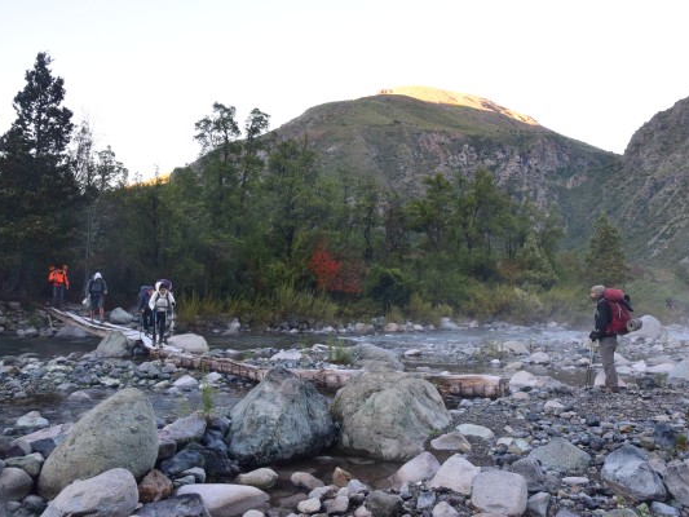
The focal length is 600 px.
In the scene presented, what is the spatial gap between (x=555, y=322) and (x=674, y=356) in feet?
47.7

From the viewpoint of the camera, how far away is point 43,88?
2597 centimetres

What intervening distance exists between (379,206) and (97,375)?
23.9m

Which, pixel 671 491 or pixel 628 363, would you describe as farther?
pixel 628 363

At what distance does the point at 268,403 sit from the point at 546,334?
20388mm

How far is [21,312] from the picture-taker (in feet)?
75.4

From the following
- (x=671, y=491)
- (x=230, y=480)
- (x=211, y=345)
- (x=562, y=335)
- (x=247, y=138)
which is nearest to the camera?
(x=671, y=491)

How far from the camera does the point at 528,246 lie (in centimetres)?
3769

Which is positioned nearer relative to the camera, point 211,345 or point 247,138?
point 211,345

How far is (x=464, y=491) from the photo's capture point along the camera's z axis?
556 centimetres

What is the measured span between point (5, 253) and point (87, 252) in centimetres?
295

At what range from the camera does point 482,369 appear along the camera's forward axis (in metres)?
14.4

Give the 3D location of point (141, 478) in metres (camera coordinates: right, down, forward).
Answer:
(-1.95, 2.12, 5.81)

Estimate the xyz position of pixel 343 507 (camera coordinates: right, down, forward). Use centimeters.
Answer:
(-1, 223, 535)

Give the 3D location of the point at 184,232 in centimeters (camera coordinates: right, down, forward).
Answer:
(-683, -113, 2571)

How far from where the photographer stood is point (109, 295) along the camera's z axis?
1002 inches

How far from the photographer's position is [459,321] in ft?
97.9

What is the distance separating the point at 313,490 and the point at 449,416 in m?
2.89

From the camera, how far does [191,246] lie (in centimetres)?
2597

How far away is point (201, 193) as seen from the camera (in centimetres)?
2832

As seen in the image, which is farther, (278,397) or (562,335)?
(562,335)

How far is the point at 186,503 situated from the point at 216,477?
1470 mm

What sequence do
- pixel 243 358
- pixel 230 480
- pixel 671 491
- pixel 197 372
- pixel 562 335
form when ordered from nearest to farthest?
pixel 671 491
pixel 230 480
pixel 197 372
pixel 243 358
pixel 562 335
